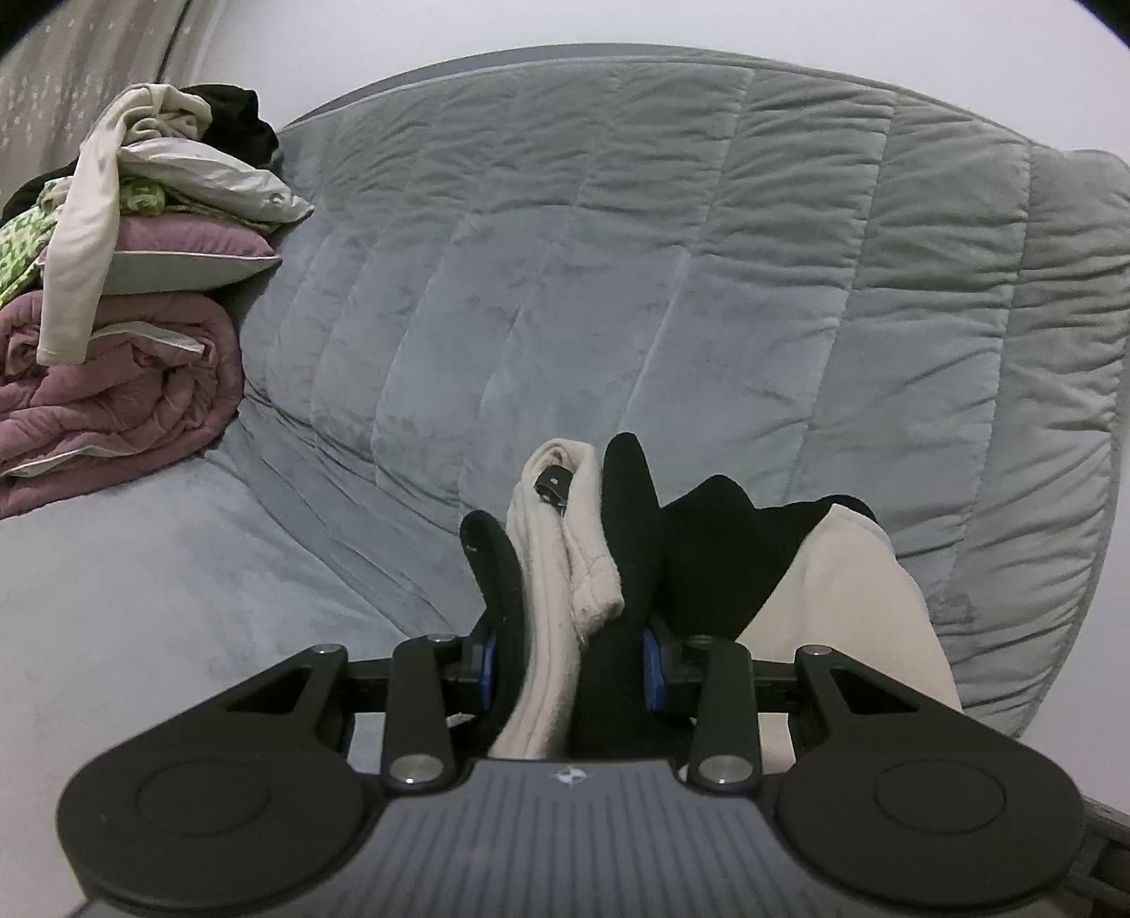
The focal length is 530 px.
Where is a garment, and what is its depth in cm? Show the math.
Pixel: (571, 578)
Opposite edges: (524, 598), (621, 605)
Apparent size = √((621 − 524)² + (605 − 598)²) = 97 px
Physical size ≈ 2.3 cm
Distance = focal length × physical size ÷ apparent size = 530 × 2.3 ÷ 97 = 12.6 cm
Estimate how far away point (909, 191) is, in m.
0.320
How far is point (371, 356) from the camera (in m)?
0.573
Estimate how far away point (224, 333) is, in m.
0.699
